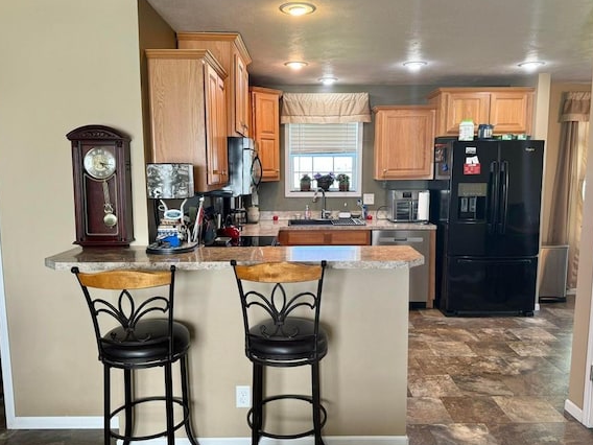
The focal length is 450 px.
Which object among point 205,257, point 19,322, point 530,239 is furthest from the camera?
point 530,239

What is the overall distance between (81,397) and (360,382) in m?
1.62

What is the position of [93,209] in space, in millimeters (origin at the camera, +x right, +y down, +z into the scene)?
(-1101, -71, 2465)

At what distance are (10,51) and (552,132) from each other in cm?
522

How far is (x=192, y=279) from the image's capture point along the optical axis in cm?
233

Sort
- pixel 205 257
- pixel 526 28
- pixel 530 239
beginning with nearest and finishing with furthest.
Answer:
pixel 205 257 → pixel 526 28 → pixel 530 239

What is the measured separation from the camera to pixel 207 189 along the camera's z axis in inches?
106

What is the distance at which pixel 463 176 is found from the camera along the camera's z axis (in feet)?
14.6

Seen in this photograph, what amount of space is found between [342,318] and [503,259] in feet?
9.45

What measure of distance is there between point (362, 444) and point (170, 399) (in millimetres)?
1042

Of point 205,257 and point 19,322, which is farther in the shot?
point 19,322

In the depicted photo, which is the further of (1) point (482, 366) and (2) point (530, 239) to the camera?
(2) point (530, 239)

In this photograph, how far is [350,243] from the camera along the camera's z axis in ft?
15.5

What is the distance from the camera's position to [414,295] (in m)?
4.78

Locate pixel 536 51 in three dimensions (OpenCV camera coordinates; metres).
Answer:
(1.98, -1.41, 3.69)

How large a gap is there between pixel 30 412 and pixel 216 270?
1.47 m

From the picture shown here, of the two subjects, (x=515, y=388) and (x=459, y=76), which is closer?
(x=515, y=388)

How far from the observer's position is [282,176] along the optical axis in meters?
5.30

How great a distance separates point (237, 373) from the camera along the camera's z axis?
7.81 ft

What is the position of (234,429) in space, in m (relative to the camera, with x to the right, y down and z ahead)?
(-0.33, 1.11, 2.41)

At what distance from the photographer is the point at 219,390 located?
2.39 metres

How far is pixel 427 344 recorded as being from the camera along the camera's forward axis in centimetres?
388

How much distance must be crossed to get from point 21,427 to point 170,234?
1494 millimetres
